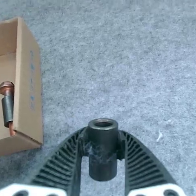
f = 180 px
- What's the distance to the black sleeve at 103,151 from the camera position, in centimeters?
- 10.9 centimeters
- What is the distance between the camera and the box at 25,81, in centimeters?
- 20.3 centimeters
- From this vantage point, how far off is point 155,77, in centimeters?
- 22.6 centimeters
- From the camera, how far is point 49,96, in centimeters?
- 24.0 centimeters
